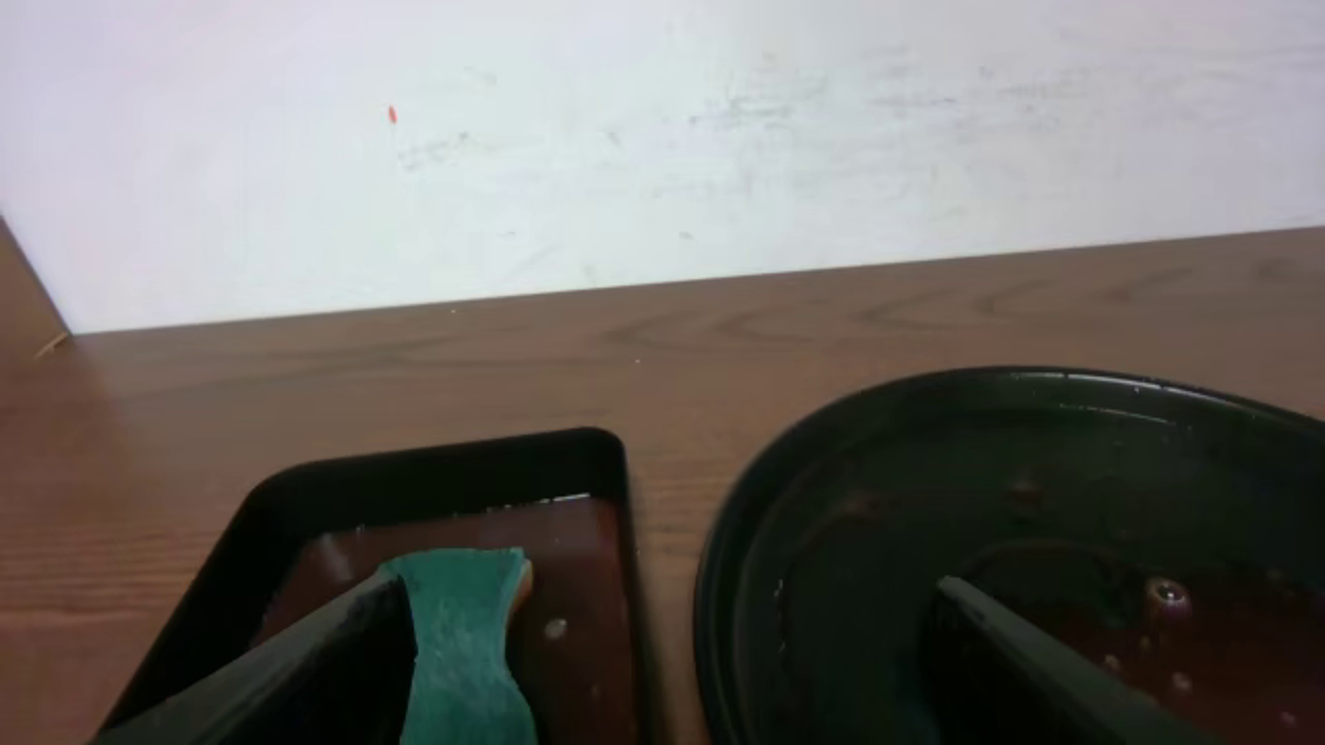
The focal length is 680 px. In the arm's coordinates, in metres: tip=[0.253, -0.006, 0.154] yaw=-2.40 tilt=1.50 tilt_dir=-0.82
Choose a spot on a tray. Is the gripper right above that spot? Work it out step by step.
Tray: pixel (415, 468)
Where the gripper would land: below the image
Error right in the image: about -0.141 m
Error up in the image: about 0.210 m
Image right, in the arm's axes = (cos(yaw), sin(yaw)) = (cos(-2.40), sin(-2.40)) = (-0.737, -0.675)
Image up, in the arm's axes = (-sin(yaw), cos(yaw)) = (0.675, -0.737)
Move = error right * image right + error up * image up = -0.141 * (-0.737, -0.675) + 0.210 * (0.675, -0.737) = (0.246, -0.060) m
Goal = tip + move = (0.253, -0.006) + (0.246, -0.060) = (0.499, -0.066) m
Distance to move = sqrt(0.246^2 + (-0.060)^2) = 0.253 m
Lined up (within 0.02 m)? 0.253 >= 0.02, so no
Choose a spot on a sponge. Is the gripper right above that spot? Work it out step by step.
Sponge: pixel (468, 621)
Where the gripper would land: below the image
Error right in the image: about -0.089 m
Error up in the image: about 0.115 m
Image right, in the arm's axes = (cos(yaw), sin(yaw)) = (cos(-2.40), sin(-2.40)) = (-0.737, -0.675)
Image up, in the arm's axes = (-sin(yaw), cos(yaw)) = (0.675, -0.737)
Move = error right * image right + error up * image up = -0.089 * (-0.737, -0.675) + 0.115 * (0.675, -0.737) = (0.143, -0.025) m
Goal = tip + move = (0.253, -0.006) + (0.143, -0.025) = (0.396, -0.031) m
Distance to move = sqrt(0.143^2 + (-0.025)^2) = 0.145 m
Lined up (within 0.02 m)? 0.145 >= 0.02, so no
